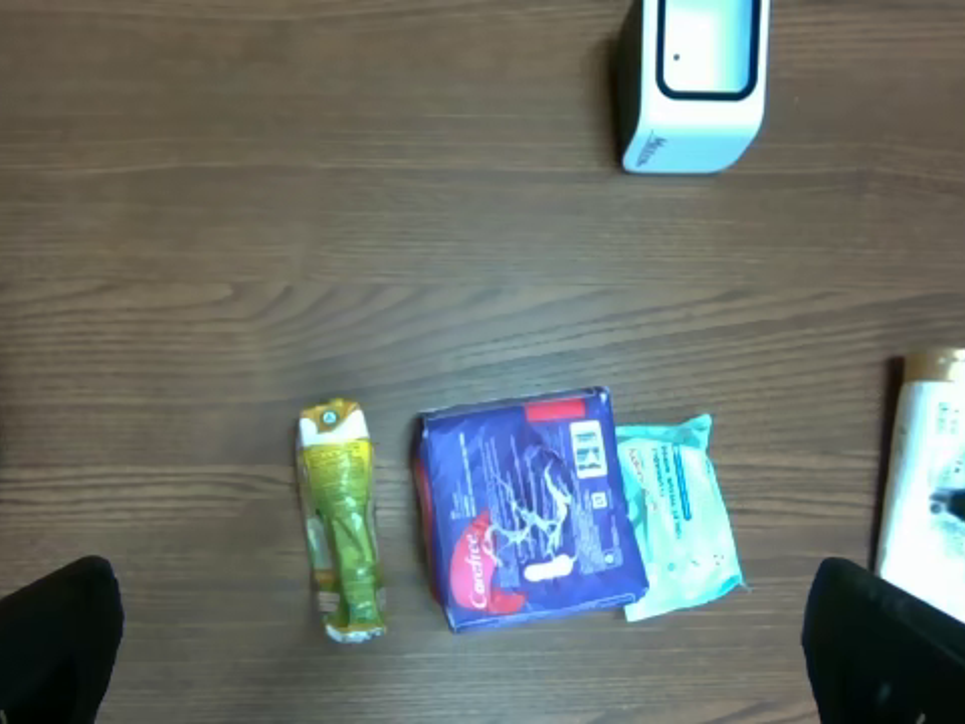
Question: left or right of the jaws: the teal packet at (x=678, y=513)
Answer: Right, as far as I can tell.

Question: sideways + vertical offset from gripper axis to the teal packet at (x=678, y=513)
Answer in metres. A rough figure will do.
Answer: The sideways and vertical offset from the gripper's axis to the teal packet at (x=678, y=513) is 0.14m right and 0.20m down.

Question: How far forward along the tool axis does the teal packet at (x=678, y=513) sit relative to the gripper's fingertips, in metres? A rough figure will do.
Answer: It's 0.26m.

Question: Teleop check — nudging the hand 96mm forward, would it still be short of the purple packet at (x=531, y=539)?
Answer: Yes.

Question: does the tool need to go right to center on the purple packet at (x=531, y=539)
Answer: Yes.

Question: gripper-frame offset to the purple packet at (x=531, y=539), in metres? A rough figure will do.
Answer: Move the gripper 0.05m right, 0.18m down and 0.22m forward.

